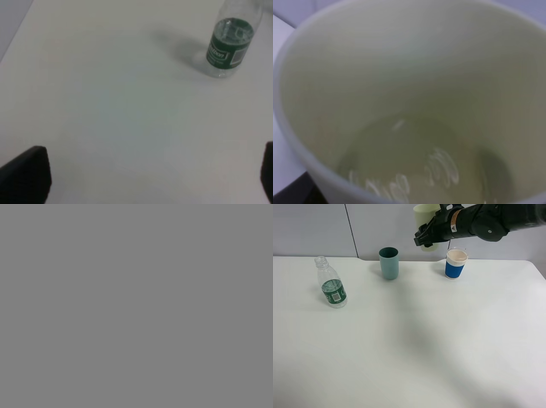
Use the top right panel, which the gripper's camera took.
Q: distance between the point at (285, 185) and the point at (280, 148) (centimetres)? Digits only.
22.7
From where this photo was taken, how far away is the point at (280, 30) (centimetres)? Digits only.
40.9
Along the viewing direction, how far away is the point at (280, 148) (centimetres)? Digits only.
28.7
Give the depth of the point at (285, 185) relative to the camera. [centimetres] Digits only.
8.5
